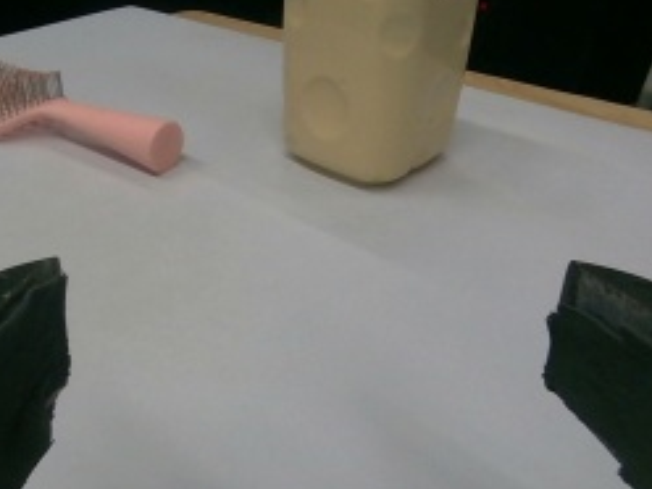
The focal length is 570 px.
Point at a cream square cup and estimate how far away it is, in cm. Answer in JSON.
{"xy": [377, 59], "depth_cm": 27.1}
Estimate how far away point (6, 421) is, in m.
0.074
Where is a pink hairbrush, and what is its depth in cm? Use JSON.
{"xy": [40, 106], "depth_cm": 37.3}
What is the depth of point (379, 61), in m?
0.271
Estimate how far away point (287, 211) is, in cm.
30.1
